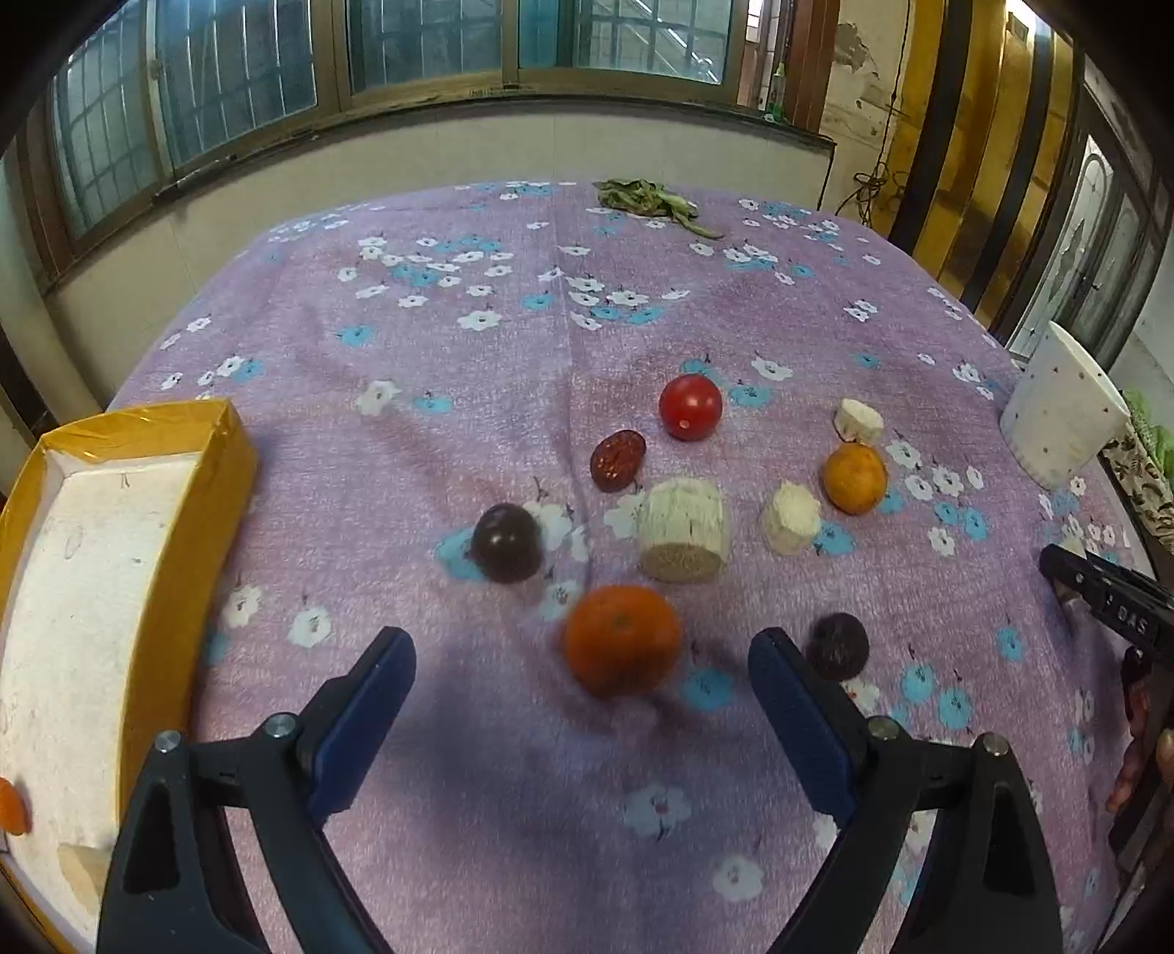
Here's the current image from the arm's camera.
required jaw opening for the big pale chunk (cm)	3
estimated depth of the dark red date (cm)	18
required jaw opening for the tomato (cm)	3
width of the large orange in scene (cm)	4
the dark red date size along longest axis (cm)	3
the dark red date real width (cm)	2
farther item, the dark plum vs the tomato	tomato
